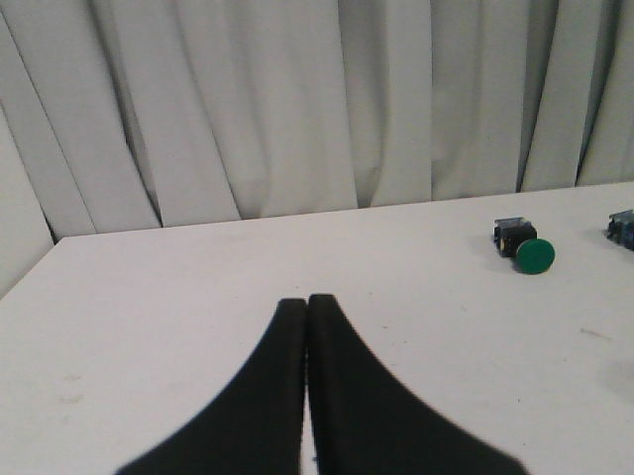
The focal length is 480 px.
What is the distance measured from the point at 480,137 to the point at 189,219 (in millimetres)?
407

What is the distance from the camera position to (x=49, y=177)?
0.647 m

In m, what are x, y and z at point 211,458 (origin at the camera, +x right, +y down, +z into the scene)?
(-0.013, 0.030, 0.061)

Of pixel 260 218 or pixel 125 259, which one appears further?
pixel 260 218

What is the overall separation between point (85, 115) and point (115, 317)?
258 mm

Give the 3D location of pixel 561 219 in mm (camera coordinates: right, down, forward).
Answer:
(300, 4, 601)

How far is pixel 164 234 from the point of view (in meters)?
0.675

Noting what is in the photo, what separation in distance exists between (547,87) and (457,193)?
173 millimetres

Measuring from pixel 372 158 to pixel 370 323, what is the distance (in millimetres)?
269

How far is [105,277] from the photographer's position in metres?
0.585

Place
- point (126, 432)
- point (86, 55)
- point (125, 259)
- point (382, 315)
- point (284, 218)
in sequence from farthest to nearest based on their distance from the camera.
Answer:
point (284, 218)
point (125, 259)
point (86, 55)
point (382, 315)
point (126, 432)

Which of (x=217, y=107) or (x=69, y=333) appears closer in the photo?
(x=69, y=333)

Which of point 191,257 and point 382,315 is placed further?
point 191,257

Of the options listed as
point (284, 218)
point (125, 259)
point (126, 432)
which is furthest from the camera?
point (284, 218)

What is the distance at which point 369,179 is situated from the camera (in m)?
0.670

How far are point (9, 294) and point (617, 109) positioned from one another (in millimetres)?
775

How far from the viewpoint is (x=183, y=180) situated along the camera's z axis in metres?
0.647

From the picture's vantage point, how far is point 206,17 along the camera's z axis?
559 millimetres

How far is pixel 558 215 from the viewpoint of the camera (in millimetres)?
612

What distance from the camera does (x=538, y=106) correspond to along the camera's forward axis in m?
0.621

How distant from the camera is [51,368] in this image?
0.443m

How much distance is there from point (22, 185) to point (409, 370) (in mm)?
544

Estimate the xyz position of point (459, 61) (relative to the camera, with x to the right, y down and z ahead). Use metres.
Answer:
(0.173, -0.187, 0.594)
